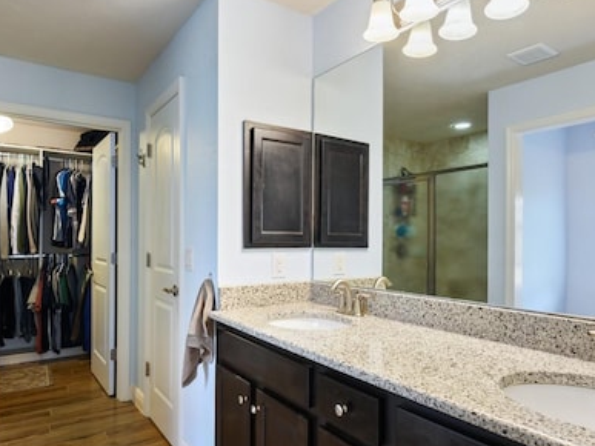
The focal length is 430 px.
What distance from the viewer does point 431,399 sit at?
90 centimetres

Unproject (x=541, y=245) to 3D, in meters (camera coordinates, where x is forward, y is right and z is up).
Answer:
(1.36, 0.78, -0.07)

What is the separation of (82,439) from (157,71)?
228 centimetres

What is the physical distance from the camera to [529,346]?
4.25 feet

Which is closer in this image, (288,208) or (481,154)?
(481,154)

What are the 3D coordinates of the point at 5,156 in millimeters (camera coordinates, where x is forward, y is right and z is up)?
(4029, -2715, 621)

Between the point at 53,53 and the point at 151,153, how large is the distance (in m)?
0.84

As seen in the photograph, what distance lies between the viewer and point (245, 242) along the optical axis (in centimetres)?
200

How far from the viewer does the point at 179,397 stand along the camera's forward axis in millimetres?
2307

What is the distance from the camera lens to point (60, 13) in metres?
2.21

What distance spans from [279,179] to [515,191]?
1.07 metres

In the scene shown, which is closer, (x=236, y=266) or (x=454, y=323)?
(x=454, y=323)

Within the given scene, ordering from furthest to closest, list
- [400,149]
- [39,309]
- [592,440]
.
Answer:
[39,309] → [400,149] → [592,440]

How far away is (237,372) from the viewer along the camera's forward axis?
1.72 metres

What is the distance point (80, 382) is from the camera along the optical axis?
3.51m

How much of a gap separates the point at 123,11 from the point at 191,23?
0.34 m

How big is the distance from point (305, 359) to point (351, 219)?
938mm

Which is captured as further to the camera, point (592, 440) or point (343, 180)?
point (343, 180)

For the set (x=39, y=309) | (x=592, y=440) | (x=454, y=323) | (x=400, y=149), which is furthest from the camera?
(x=39, y=309)

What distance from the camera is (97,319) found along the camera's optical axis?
3.58 meters

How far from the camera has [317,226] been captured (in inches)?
86.6

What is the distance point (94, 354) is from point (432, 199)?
3.17 meters

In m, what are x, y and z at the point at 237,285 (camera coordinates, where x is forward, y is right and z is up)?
(1.97, -0.27, -0.29)
